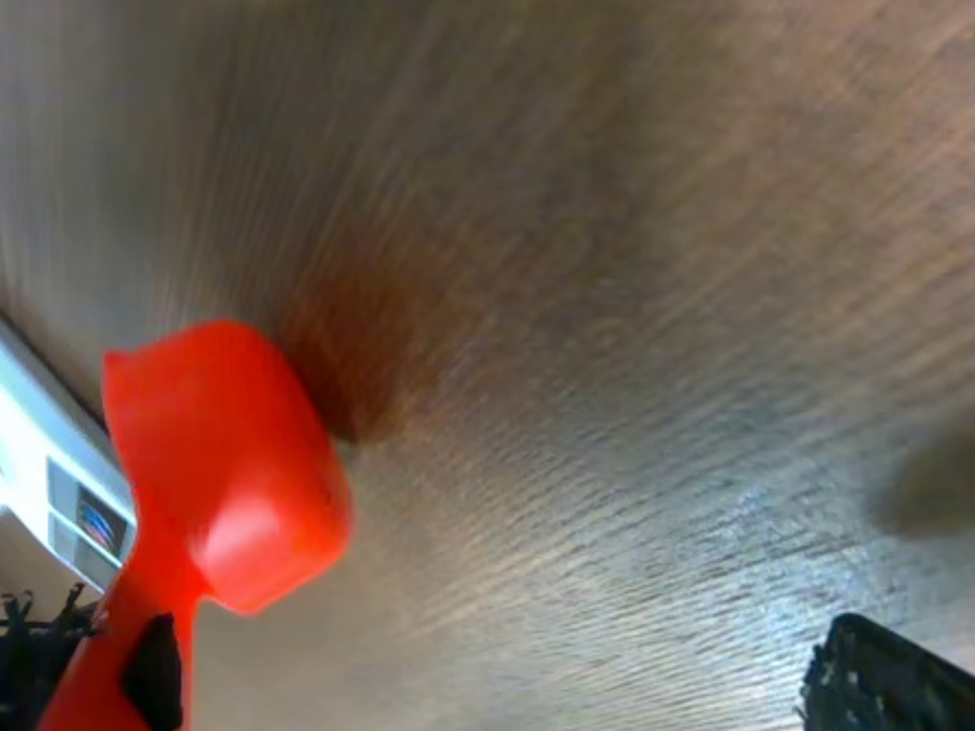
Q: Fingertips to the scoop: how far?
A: 5.8 cm
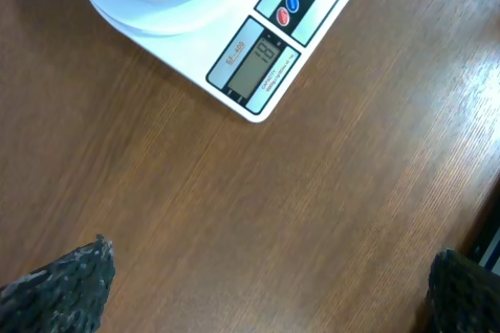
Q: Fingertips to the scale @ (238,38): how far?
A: 23.3 cm
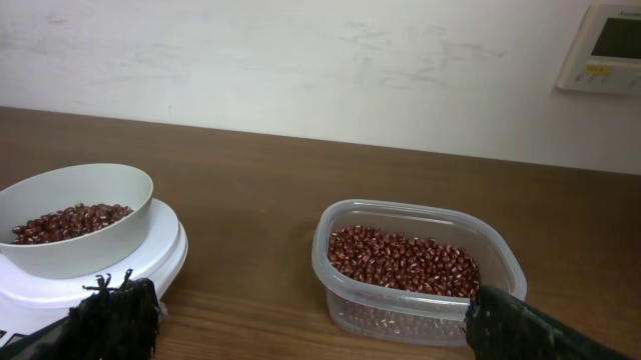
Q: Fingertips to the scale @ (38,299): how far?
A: 26.0 cm
